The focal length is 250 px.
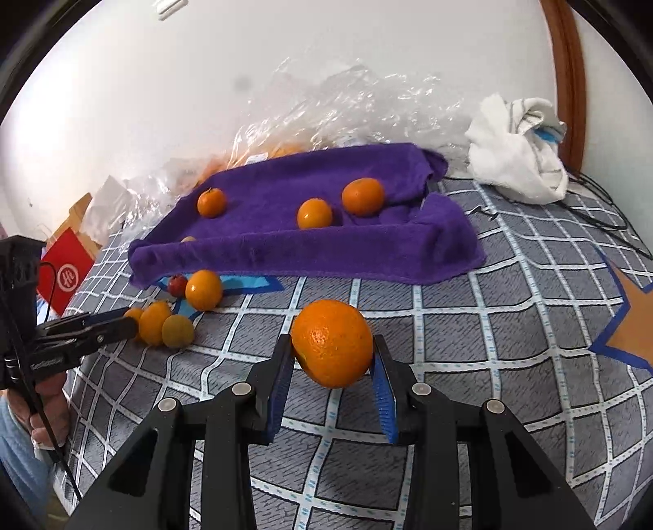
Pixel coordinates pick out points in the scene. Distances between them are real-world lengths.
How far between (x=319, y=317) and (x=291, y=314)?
0.242 feet

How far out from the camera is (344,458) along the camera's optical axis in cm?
9.6

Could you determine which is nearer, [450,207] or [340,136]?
[450,207]

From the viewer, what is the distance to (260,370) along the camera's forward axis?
8.9 cm

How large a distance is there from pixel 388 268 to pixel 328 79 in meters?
0.404

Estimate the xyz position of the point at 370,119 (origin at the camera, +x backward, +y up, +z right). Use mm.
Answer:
(-353, 262, 65)

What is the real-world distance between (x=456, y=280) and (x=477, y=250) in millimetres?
32

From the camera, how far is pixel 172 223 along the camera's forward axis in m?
0.293

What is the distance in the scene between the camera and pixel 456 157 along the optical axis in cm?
31.7

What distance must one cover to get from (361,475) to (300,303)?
121mm

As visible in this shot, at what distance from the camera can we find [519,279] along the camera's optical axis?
0.140 m

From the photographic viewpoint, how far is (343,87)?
353mm

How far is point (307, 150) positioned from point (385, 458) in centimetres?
42.8

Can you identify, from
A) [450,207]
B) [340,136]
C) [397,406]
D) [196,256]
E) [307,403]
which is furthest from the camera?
[340,136]

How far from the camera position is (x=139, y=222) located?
0.372 m

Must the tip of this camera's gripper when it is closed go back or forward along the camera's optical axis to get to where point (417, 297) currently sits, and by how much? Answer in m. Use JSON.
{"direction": "forward", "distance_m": 0.030}

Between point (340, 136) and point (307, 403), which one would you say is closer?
point (307, 403)

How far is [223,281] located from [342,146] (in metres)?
0.262

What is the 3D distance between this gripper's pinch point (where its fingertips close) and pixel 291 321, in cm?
4.8

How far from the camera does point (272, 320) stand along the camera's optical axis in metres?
0.172

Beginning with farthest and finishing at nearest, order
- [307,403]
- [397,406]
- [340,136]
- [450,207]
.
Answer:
[340,136], [450,207], [307,403], [397,406]

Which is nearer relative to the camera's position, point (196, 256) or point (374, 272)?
point (374, 272)

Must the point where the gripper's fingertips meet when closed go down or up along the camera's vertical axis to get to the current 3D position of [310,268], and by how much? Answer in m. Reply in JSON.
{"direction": "up", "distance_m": 0.044}

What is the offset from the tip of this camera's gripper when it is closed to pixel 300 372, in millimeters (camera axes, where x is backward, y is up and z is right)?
(-8, -18, -19)

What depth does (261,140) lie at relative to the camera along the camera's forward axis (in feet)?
1.355

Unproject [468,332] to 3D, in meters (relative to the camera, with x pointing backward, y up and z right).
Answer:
(-0.129, -0.032, 0.080)

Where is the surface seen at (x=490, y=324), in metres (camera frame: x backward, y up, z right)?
(-0.127, -0.028, 0.095)
